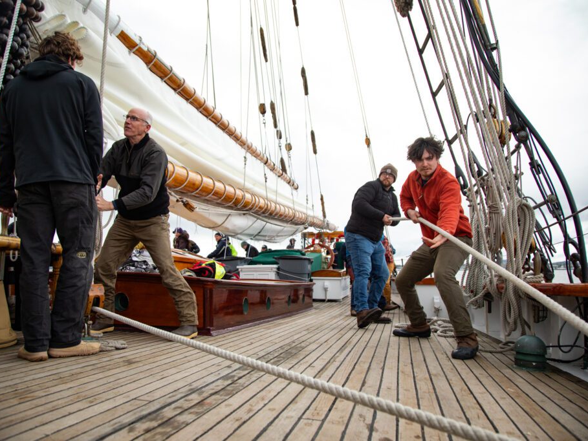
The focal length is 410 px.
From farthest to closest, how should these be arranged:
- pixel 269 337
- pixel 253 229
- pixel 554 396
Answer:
pixel 253 229 → pixel 269 337 → pixel 554 396

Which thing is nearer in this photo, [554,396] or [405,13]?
[554,396]

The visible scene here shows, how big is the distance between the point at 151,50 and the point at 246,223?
3080 mm

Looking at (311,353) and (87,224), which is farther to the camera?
(311,353)

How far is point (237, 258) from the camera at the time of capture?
678 cm

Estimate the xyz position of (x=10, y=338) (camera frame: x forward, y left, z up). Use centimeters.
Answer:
(205, 145, -61)

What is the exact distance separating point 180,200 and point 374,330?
7.50 ft

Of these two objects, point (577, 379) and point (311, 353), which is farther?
point (311, 353)

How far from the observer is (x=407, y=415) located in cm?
89

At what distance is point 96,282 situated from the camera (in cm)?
248

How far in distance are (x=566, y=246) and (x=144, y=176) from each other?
9.81ft

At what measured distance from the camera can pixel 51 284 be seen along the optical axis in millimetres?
2373

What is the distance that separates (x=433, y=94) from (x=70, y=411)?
375 cm

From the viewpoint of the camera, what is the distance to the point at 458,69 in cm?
278

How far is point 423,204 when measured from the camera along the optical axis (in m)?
2.82

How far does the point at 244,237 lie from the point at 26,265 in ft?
17.0

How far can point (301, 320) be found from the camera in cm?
403

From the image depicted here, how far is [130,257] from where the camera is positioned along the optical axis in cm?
343

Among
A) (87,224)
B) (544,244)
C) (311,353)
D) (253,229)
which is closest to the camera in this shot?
(87,224)

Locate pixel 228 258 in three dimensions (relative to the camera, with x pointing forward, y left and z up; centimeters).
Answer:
(653, 106, -62)

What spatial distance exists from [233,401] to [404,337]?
6.19ft

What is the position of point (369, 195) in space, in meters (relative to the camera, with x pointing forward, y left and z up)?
(3.74, -0.69, 0.23)

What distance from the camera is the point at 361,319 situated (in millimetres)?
3370
